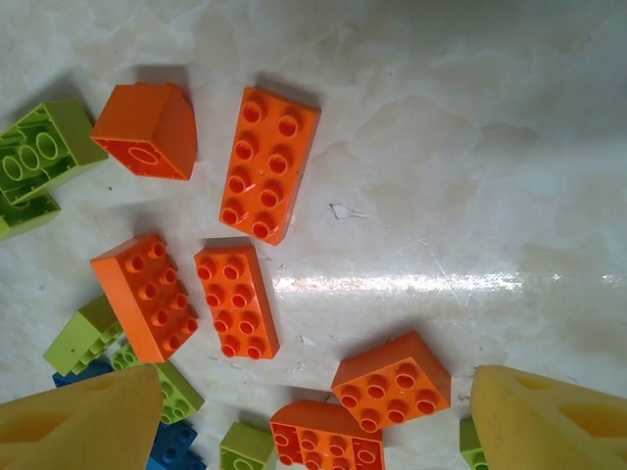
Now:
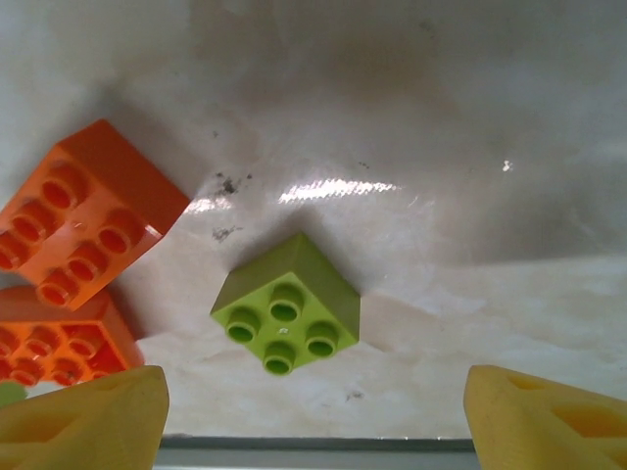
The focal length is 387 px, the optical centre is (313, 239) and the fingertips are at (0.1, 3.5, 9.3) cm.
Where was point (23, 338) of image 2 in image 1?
[325, 441]
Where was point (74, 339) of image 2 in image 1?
[364, 450]
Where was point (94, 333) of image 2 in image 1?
[375, 448]
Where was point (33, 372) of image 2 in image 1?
[320, 463]
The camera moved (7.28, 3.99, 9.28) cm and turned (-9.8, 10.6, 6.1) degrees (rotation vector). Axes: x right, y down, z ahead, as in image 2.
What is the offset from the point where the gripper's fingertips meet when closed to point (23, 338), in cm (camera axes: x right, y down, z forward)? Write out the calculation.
Same point in image 1: (325, 441)
Lens distortion: small
Corrected for the turn = (325, 441) rotated by (9.8, -10.6, -6.1) degrees = (271, 365)
Parallax in x = 271 - 23 = 248 px
Pixels from centre = 271 - 313 = -42 px
Depth = (focal length · move right - pixels from centre · move ahead) / parallax = (387 · 7.28 - (-42) · 9.28) / 248 = (2817.36 - (-389.76)) / 248 = 3207.12 / 248 = 12.9 cm
Right of the camera ≈ -9.8 cm
Down from the camera ≈ 3.4 cm
Offset = (right, down, depth) - fingertips = (-9.8, 3.4, 12.9) - (0.1, 3.5, 9.3) = (-9.9, -0.1, 3.6) cm
Between the fingers? no
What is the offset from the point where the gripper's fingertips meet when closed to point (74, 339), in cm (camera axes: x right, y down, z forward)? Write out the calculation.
Same point in image 1: (364, 450)
Lens distortion: small
Corrected for the turn = (364, 450) rotated by (9.8, -10.6, -6.1) degrees = (308, 367)
Parallax in x = 308 - 74 = 234 px
Pixels from centre = 308 - 313 = -5 px
Depth = (focal length · move right - pixels from centre · move ahead) / parallax = (387 · 7.28 - (-5) · 9.28) / 234 = (2817.36 - (-46.4)) / 234 = 2863.76 / 234 = 12.2 cm
Right of the camera = (x - centre x) · depth / focal length = (74 - 313) · 12.2 / 387 = -7.5 cm
Down from the camera = (y - centre y) · depth / focal length = (339 - 239) · 12.2 / 387 = 3.2 cm
Offset = (right, down, depth) - fingertips = (-7.5, 3.2, 12.2) - (0.1, 3.5, 9.3) = (-7.6, -0.3, 2.9) cm
Between the fingers? no
